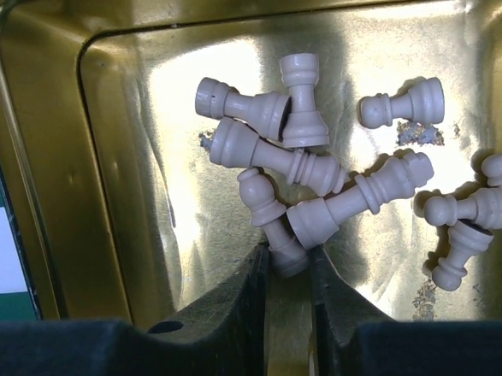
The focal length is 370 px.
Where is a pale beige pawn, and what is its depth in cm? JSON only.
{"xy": [290, 261], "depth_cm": 14.2}
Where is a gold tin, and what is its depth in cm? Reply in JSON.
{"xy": [89, 68], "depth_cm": 13.6}
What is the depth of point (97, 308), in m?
0.13
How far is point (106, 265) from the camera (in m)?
0.14
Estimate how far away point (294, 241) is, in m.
0.14
